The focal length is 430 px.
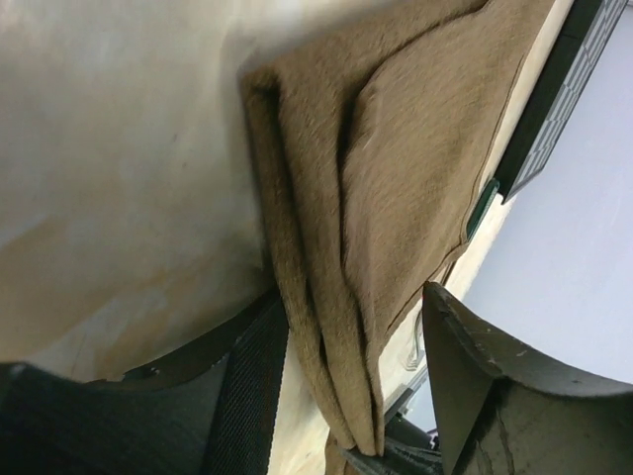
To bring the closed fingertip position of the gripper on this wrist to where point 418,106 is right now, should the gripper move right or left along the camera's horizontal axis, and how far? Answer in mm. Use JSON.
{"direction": "right", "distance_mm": 26}

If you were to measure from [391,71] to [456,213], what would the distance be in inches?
7.57

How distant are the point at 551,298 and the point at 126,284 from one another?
823 mm

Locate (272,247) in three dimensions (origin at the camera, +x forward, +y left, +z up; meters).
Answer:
(0.123, 0.012, -0.003)

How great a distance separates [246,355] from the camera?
0.289ft

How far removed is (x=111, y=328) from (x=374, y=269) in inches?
5.09

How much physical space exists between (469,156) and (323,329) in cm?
16.4

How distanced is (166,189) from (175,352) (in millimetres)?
33

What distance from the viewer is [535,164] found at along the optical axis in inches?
19.94

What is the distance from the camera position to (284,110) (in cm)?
9.8

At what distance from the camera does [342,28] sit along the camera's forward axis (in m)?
0.110

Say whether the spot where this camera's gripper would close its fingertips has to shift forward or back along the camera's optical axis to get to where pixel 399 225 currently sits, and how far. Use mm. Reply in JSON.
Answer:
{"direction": "forward", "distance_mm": 53}

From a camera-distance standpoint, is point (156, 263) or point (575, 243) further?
point (575, 243)

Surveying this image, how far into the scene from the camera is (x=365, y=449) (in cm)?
20.1

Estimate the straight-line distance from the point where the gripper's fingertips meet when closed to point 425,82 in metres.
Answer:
0.083

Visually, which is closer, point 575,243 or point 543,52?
point 543,52

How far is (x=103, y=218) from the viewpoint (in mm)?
81

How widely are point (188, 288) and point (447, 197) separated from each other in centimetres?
17.5

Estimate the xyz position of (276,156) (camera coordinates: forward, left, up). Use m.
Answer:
(0.106, 0.009, 0.020)

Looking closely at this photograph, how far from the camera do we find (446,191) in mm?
238

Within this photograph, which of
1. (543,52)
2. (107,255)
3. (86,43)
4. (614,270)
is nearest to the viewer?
(86,43)

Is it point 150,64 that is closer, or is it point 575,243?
point 150,64

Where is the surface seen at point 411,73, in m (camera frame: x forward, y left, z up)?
(0.143, -0.033, 0.056)

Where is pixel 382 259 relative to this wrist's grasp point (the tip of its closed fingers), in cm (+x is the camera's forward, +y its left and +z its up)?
(5.7, -1.8, 0.9)

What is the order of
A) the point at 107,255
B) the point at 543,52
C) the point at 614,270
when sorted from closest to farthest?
the point at 107,255
the point at 543,52
the point at 614,270

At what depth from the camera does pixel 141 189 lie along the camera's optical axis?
85 millimetres

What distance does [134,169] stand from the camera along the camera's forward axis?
8.1 cm
